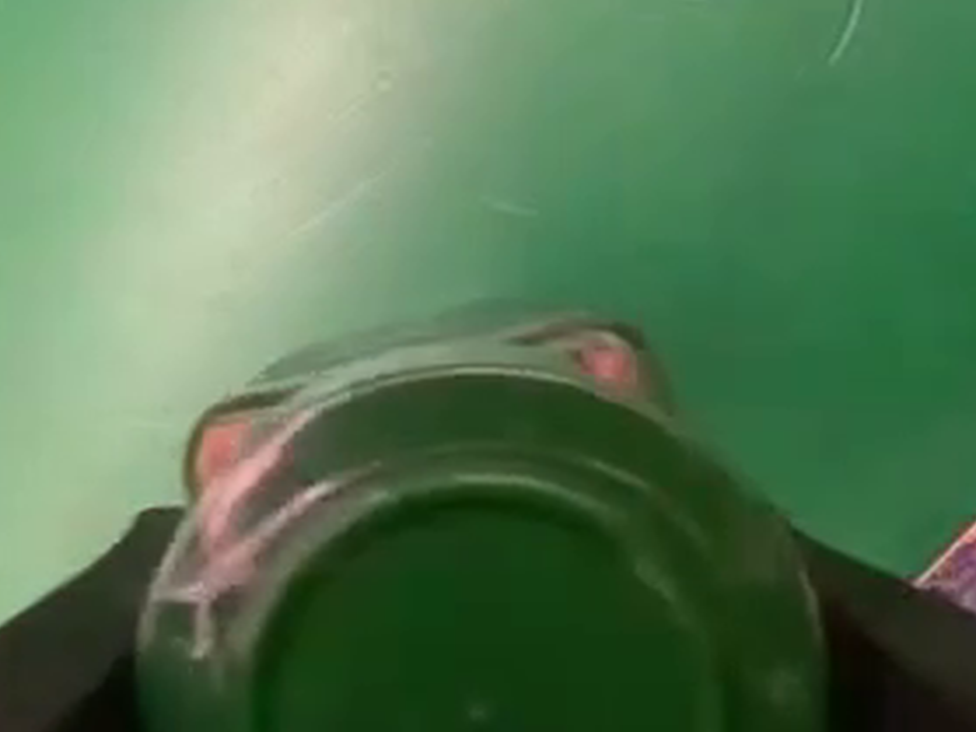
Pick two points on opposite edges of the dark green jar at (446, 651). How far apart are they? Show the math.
Actual size ≈ 4.3 cm
Opposite edges: (141, 651), (816, 651)
Apparent size = 816 - 141 = 675 px
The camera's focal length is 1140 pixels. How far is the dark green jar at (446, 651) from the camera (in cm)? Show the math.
Depth = focal length * actual size / apparent size = 1140 * 4.3 / 675 = 7.3 cm
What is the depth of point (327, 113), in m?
0.173
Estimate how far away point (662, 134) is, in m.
0.172
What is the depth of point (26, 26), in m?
0.174
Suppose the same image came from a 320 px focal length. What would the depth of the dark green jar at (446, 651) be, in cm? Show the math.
Depth = focal length * actual size / apparent size = 320 * 4.3 / 675 = 2.0 cm
